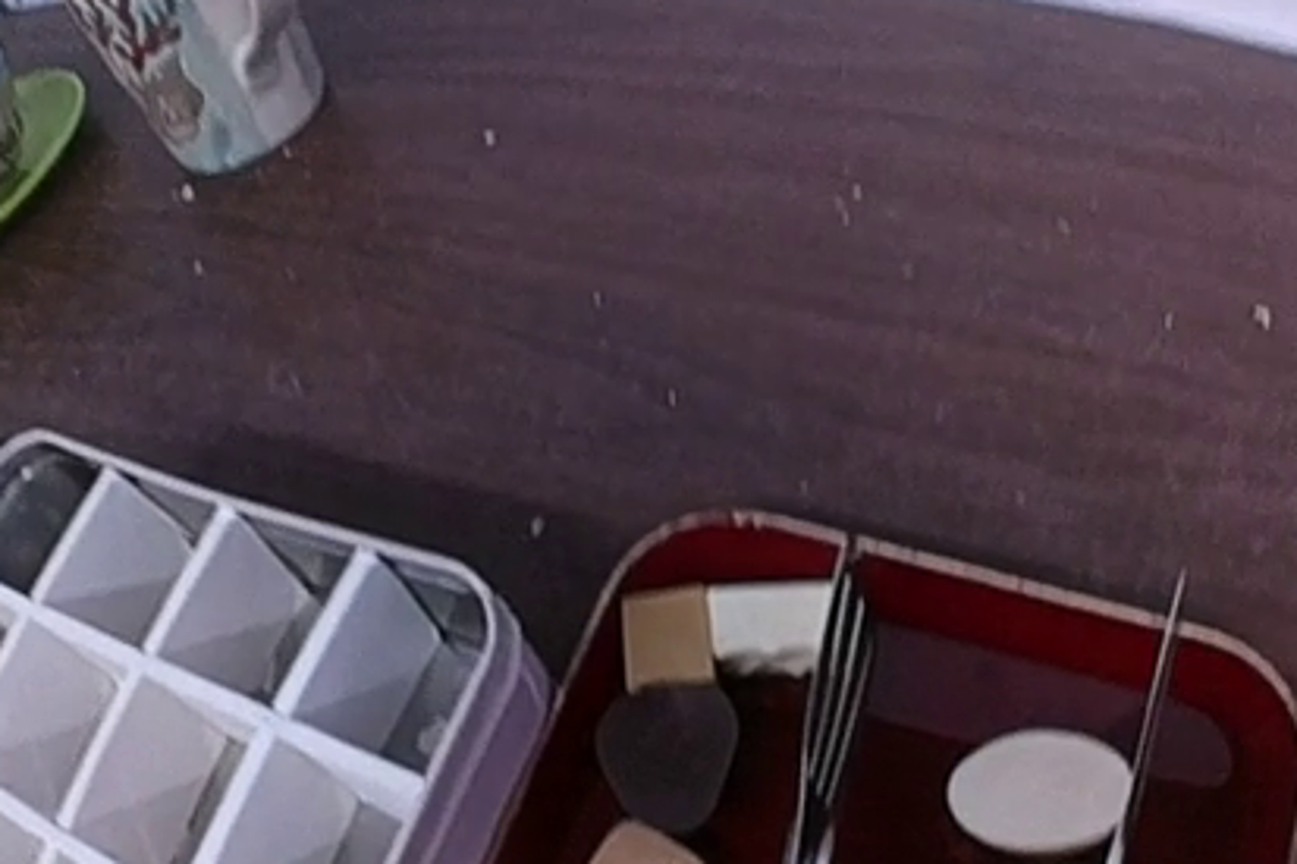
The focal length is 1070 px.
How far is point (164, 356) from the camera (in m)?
0.330
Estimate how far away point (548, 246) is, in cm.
33.4
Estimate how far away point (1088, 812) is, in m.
0.215
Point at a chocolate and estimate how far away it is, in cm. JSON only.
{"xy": [667, 743], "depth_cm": 23.1}
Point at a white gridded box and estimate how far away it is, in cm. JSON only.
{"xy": [142, 831], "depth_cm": 21.5}
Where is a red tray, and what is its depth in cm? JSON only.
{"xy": [987, 655], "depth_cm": 25.4}
